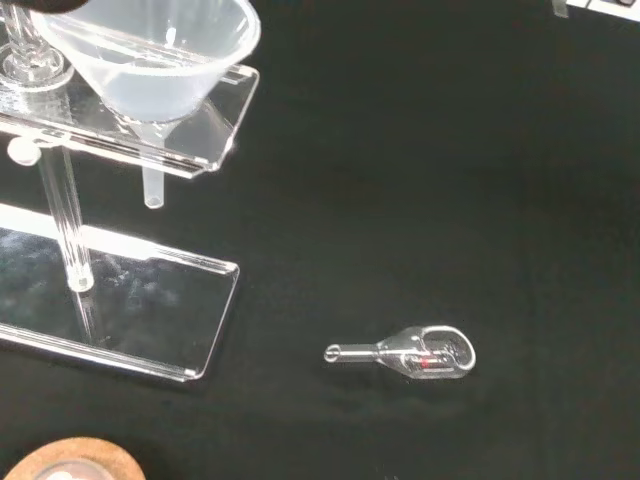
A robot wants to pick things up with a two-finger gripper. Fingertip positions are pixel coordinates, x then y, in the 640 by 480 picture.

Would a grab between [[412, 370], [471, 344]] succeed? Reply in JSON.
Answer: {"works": false, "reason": "finger_hits_object"}

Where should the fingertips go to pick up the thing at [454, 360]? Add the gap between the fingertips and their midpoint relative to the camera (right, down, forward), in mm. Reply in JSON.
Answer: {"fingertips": [[373, 323], [484, 388]], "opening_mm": 88, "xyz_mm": [74, 81, 433]}

